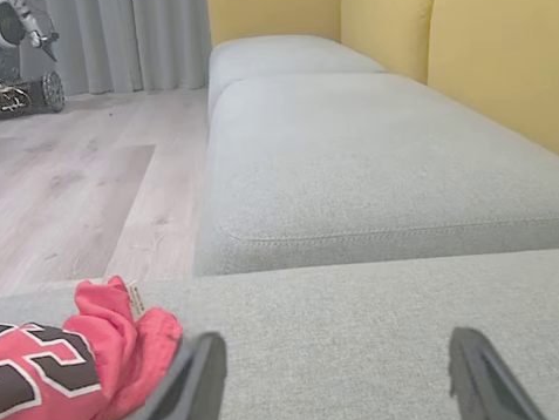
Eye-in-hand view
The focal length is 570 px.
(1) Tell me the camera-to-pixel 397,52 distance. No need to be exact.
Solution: ~190cm
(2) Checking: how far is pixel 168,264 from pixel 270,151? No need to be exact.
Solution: ~60cm
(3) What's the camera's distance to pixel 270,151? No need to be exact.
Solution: ~89cm
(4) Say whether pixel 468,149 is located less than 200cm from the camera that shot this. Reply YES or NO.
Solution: YES
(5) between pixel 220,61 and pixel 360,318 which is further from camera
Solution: pixel 220,61
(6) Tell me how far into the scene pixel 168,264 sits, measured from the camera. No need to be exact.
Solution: ~139cm
